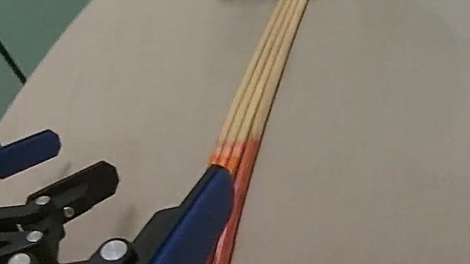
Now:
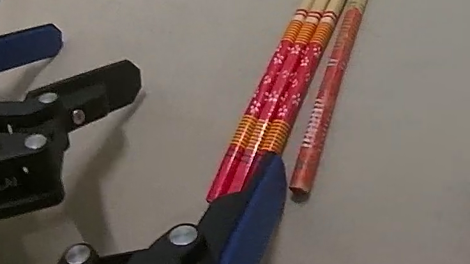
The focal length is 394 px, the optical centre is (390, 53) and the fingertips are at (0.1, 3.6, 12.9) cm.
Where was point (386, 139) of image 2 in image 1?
[279, 247]
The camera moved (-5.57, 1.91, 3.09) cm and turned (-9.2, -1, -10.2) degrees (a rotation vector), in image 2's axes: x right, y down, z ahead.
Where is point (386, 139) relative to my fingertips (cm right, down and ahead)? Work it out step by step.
Match in image 1: (279, 247)
Lens distortion: too large to triangulate
Depth: about 13.1 cm
Right of the camera = (x - centre x) * depth / focal length = (386 - 390) * 13.1 / 394 = -0.1 cm
Down from the camera = (y - centre y) * depth / focal length = (139 - 53) * 13.1 / 394 = 2.9 cm
Offset = (right, down, depth) - fingertips = (-0.1, 2.9, 13.1) - (0.1, 3.6, 12.9) = (-0.2, -0.7, 0.2) cm
Between the fingers? yes
